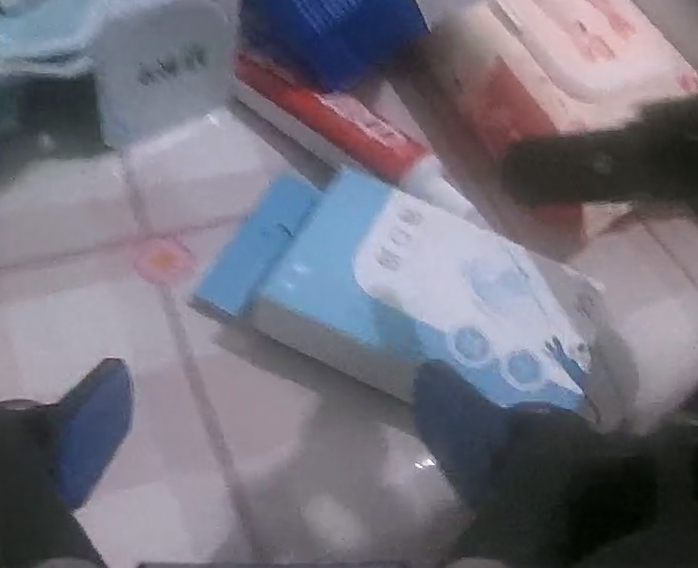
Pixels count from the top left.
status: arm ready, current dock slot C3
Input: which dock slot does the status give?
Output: the status gives dock slot C3.
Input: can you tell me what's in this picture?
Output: a blurry view of a blue and white box on a checked tablecloth between two gripper fingers, with a red and white tube, a pinkish pack and some other items behind it.
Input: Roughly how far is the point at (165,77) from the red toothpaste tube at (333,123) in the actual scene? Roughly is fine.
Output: 0.07 meters.
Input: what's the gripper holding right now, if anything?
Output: nothing that i can see
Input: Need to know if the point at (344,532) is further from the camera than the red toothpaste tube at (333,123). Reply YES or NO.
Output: NO.
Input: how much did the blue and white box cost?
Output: i can't tell the price from the photo.
